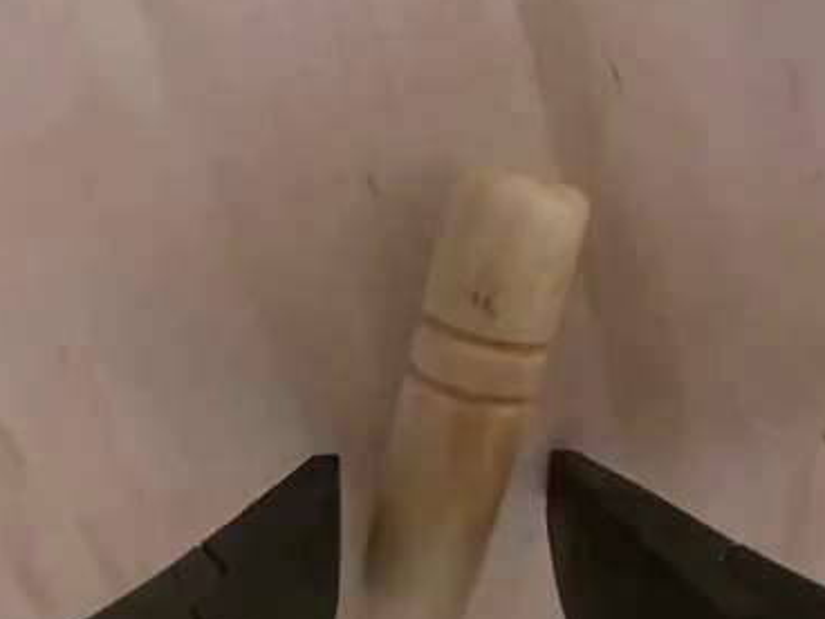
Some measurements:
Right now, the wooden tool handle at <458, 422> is 2 centimeters from the gripper tips.
